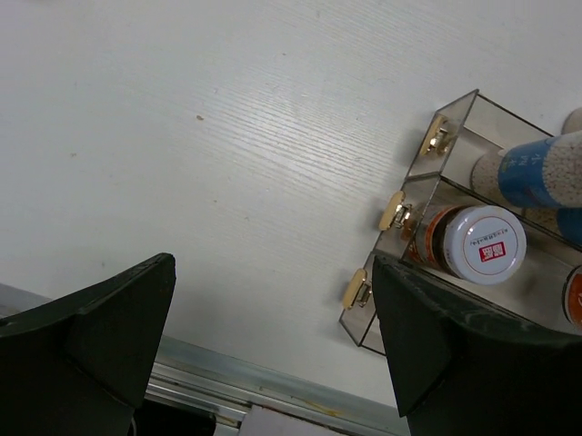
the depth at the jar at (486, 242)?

26.7 centimetres

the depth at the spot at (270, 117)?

34.3 centimetres

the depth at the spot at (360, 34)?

34.9 centimetres

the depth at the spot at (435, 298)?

9.4 centimetres

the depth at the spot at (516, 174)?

30.3 centimetres

